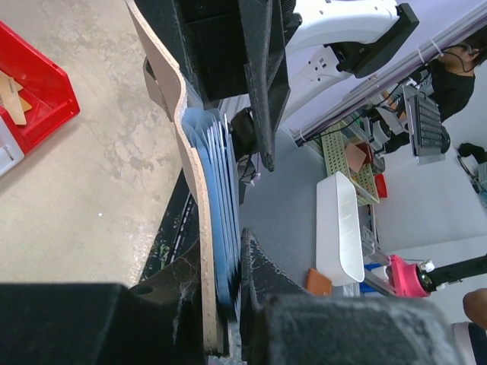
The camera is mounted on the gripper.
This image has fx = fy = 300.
how far away is the tan cover at (166, 90) from the camera in this shot
In cm, please. No need to be exact.
12 cm

Determine if the tan cover at (166, 90) is positioned left of the end effector.
yes

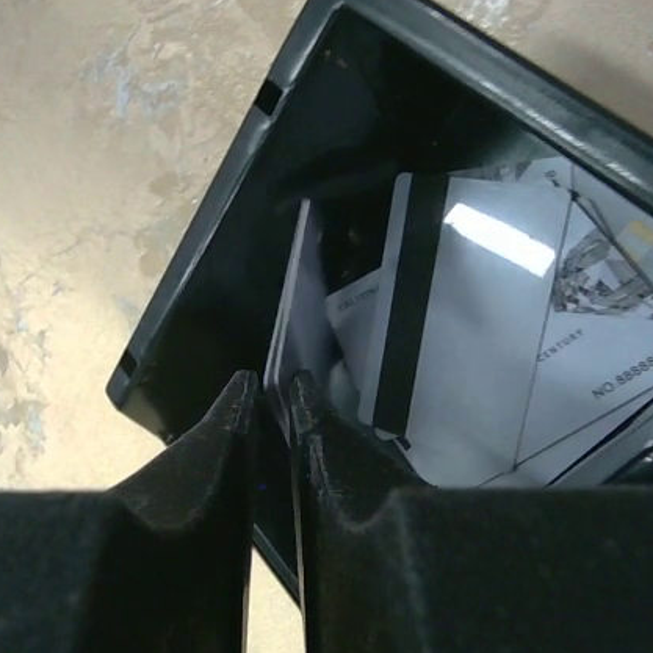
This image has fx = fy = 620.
how far away is the black bin at (382, 85) from the camera in this shot
In cm, please. No need to be exact.
15 cm

Determine if the black bin at (382, 85) is positioned left of the end effector.
no

